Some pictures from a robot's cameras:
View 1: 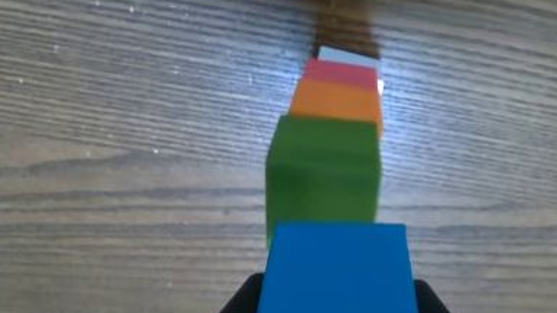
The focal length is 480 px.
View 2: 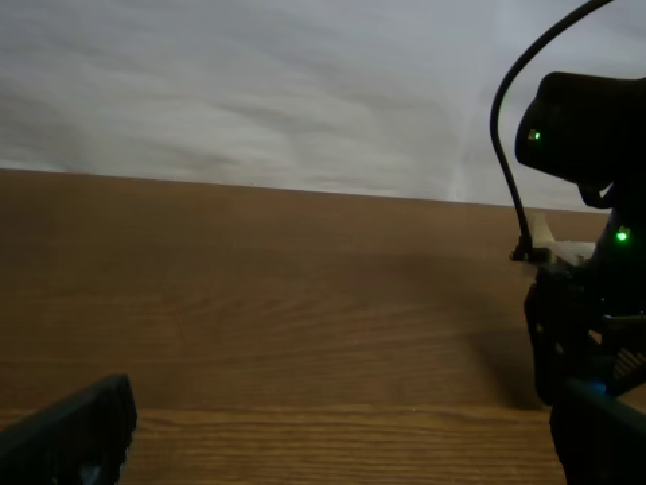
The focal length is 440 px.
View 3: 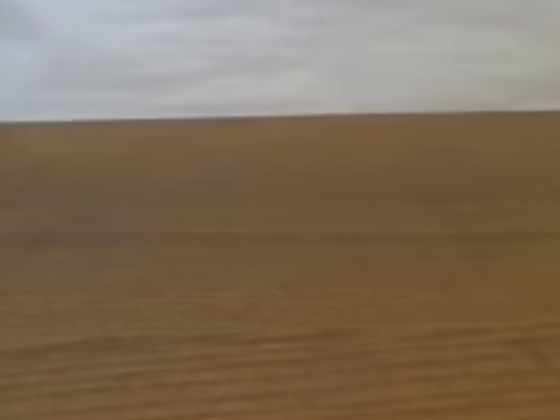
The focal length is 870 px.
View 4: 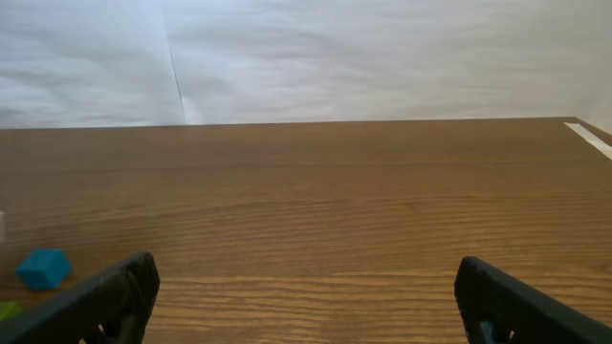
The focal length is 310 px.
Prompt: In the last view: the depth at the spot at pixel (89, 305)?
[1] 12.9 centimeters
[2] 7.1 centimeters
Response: [2] 7.1 centimeters

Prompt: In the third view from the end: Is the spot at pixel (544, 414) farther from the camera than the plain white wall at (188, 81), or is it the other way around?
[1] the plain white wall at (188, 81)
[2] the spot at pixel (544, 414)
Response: [1] the plain white wall at (188, 81)

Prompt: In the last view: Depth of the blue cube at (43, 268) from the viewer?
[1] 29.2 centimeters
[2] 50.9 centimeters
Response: [1] 29.2 centimeters

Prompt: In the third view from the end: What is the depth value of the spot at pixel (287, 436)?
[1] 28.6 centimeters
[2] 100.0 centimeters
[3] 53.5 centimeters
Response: [1] 28.6 centimeters

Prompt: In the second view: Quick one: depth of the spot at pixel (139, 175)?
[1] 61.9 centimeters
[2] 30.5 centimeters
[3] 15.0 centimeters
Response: [1] 61.9 centimeters

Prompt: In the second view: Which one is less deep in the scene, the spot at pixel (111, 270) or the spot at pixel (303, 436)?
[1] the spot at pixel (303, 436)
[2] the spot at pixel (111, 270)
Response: [1] the spot at pixel (303, 436)

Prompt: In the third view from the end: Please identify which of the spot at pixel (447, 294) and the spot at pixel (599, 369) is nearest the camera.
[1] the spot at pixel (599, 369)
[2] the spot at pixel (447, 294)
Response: [1] the spot at pixel (599, 369)

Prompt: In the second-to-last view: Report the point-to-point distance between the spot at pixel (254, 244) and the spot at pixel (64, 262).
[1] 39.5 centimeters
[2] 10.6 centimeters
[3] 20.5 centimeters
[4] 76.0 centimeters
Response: [2] 10.6 centimeters

